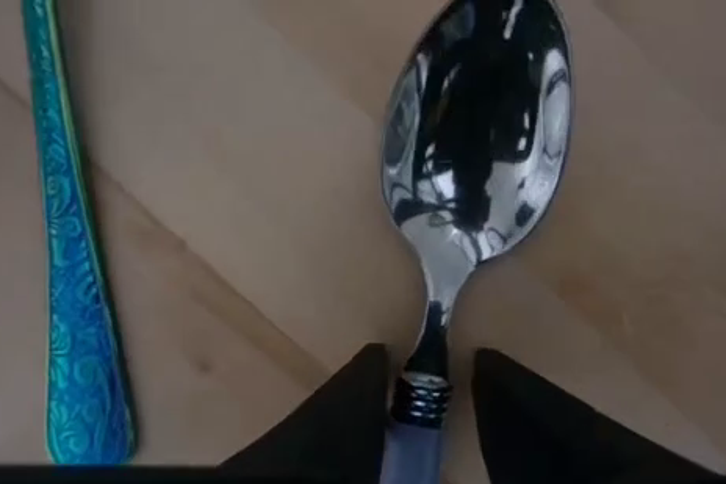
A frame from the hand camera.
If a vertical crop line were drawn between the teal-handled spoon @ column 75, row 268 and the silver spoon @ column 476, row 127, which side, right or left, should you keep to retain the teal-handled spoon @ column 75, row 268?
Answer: Left
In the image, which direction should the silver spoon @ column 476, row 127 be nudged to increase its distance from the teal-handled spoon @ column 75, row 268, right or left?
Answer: Right
